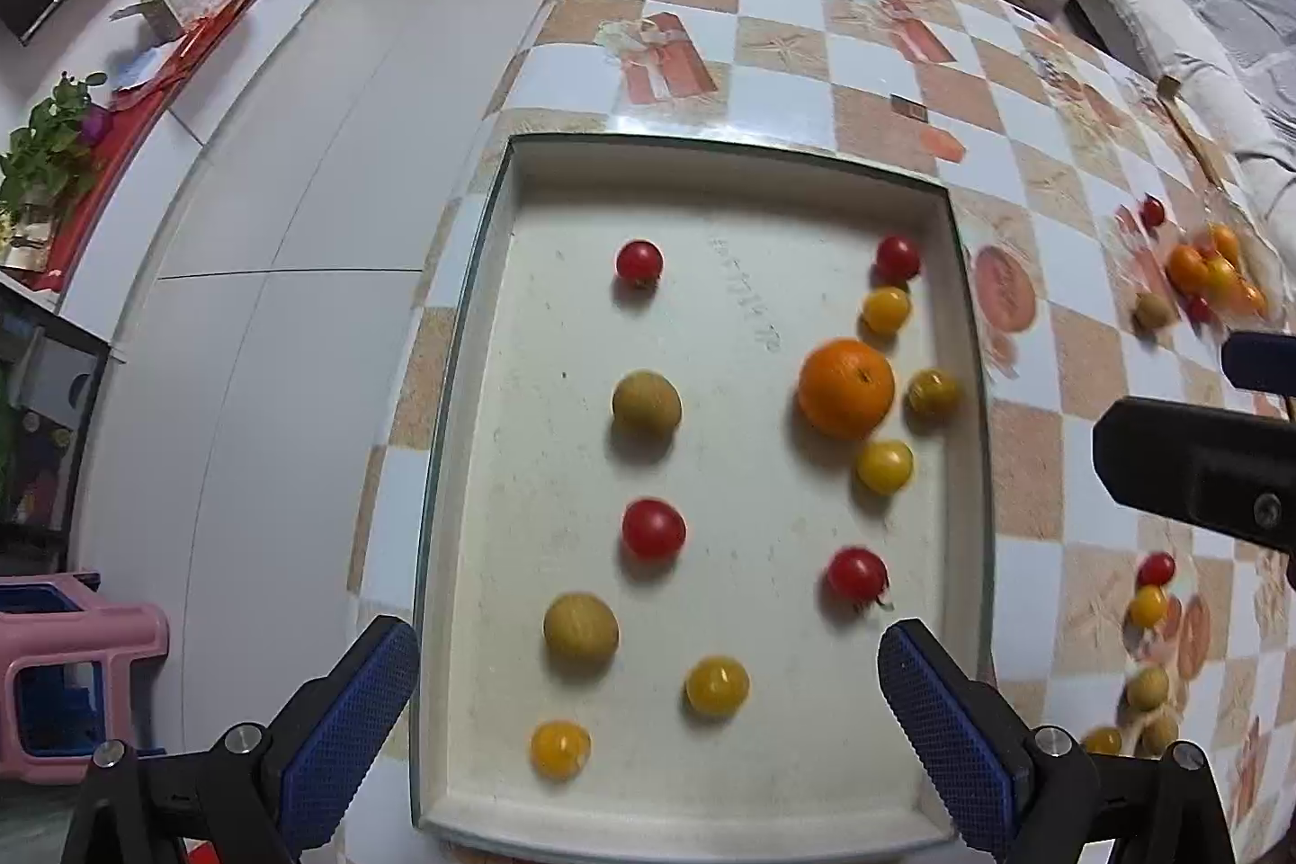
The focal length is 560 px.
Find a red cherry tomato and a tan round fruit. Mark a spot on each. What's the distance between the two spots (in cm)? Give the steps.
Red cherry tomato: pixel (652, 529), depth ~ 19.5 cm
Tan round fruit: pixel (580, 630), depth ~ 18.0 cm
Difference across the image ~ 4.1 cm
Depth difference = 19.5 - 18.0 = 1.5 cm
Total distance = sqrt(difference across the image**2 + depth difference**2) = sqrt(4.1**2 + 1.5**2) = 4.4 cm
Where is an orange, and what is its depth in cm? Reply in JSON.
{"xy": [845, 387], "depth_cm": 19.3}
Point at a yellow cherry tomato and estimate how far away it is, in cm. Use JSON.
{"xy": [560, 749], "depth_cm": 17.9}
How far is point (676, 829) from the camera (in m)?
0.187
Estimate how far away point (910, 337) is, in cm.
23.2
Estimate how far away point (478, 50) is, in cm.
101.9
